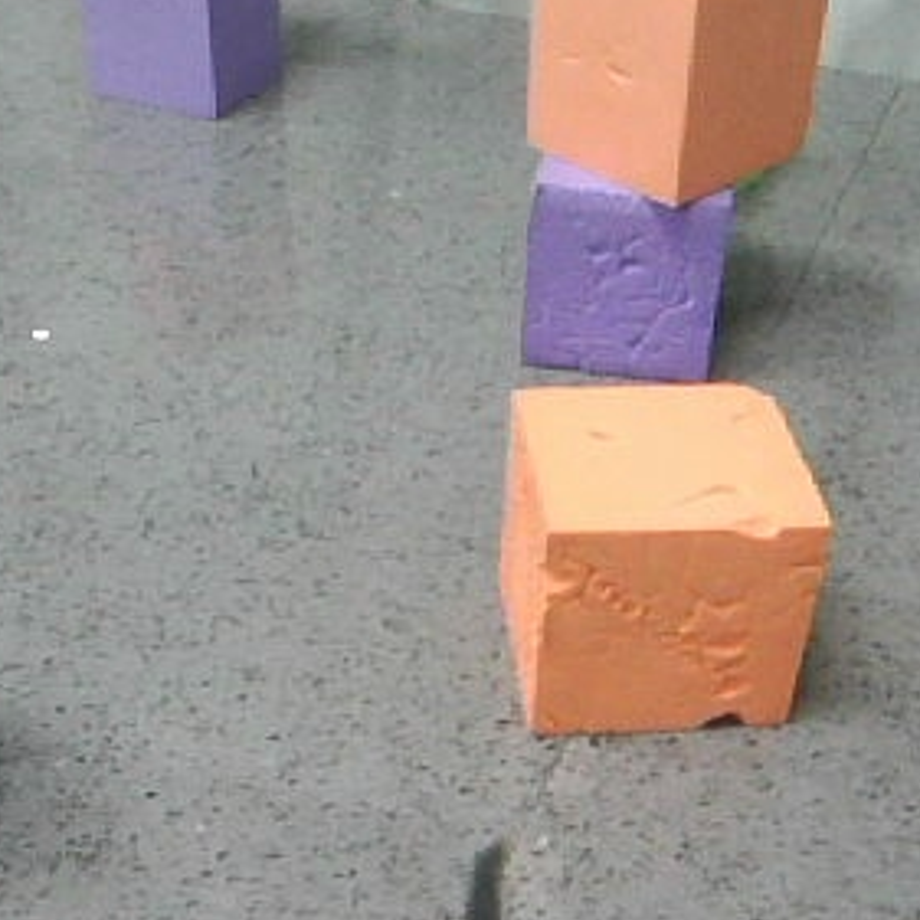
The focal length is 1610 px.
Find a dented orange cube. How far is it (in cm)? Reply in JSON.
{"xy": [666, 515], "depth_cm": 34.7}
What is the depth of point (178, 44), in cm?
64.2
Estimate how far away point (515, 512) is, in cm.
38.8
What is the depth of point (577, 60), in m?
0.464
